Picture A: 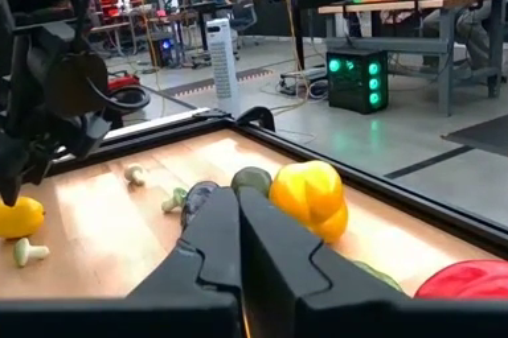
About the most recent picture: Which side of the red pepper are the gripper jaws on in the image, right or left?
left

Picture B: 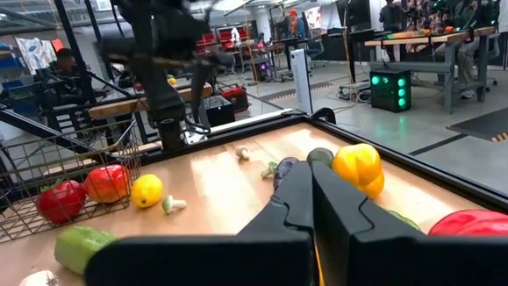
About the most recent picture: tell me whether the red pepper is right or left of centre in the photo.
right

